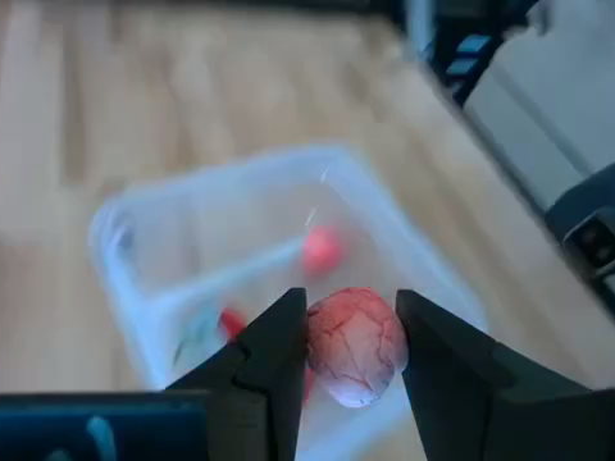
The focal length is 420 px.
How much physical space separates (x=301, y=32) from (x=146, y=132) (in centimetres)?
26.4

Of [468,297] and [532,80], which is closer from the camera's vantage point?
[468,297]

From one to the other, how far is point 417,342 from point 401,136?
0.375 metres

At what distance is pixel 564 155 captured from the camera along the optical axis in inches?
84.63

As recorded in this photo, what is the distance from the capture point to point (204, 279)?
28.1 centimetres

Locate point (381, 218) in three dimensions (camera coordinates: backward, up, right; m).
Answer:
(-0.355, 0.010, 0.063)

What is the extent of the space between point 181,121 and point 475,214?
11.12 inches

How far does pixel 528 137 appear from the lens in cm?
218.9

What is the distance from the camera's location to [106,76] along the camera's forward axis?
0.386 m

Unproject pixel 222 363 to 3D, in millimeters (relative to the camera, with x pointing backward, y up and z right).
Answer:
(-66, -21, -14)

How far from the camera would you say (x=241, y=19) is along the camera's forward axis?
500 millimetres

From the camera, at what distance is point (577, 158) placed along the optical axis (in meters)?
2.093

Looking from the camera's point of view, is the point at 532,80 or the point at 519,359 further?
the point at 532,80

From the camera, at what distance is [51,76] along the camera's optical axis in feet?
1.209

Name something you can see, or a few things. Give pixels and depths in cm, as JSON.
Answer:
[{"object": "pinkish-red veined berry", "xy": [350, 345], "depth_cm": 8.8}]

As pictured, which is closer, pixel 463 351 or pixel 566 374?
pixel 463 351

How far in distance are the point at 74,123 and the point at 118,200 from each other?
9.2 cm

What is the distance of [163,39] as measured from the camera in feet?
1.448
